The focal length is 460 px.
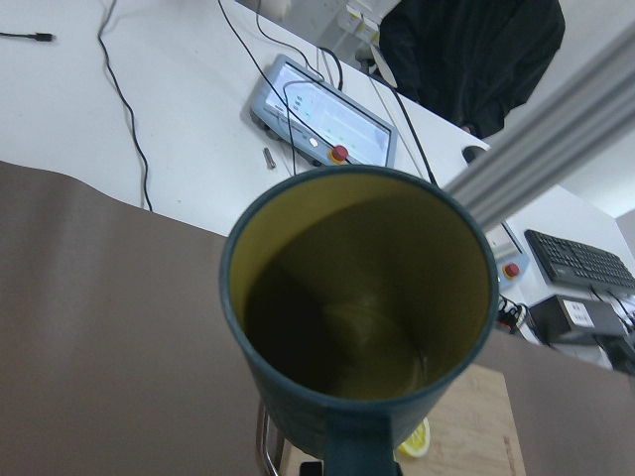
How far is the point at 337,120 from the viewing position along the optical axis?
0.911 m

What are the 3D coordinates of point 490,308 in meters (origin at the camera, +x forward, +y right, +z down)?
(0.120, 0.045, 0.018)

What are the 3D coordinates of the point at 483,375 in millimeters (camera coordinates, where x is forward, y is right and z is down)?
(610, 219, 178)

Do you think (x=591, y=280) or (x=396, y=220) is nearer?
(x=396, y=220)

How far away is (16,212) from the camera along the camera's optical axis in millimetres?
408

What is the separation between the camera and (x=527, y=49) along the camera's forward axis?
145.6cm

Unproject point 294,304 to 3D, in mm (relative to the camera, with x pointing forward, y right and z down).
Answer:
(185, -10, 26)

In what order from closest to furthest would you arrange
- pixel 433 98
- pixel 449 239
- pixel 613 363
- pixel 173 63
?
pixel 449 239 < pixel 173 63 < pixel 613 363 < pixel 433 98

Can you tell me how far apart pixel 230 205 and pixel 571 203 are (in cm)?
116.8

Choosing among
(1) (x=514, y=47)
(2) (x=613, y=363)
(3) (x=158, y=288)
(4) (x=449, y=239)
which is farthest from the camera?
(1) (x=514, y=47)

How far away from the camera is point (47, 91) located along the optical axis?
622 mm

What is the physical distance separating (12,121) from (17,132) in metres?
0.018

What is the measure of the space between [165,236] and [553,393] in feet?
2.011

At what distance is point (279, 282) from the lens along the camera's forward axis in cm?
17.1

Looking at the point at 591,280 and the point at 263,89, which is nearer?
the point at 263,89

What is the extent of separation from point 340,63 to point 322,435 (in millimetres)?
1092

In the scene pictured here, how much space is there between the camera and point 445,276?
149 mm

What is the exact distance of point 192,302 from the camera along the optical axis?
1.496 ft

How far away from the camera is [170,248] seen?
0.474 metres

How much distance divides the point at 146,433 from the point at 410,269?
1.008 ft

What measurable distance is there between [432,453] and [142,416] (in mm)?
304

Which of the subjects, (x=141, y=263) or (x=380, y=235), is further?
(x=141, y=263)

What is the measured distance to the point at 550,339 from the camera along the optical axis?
93.6 cm
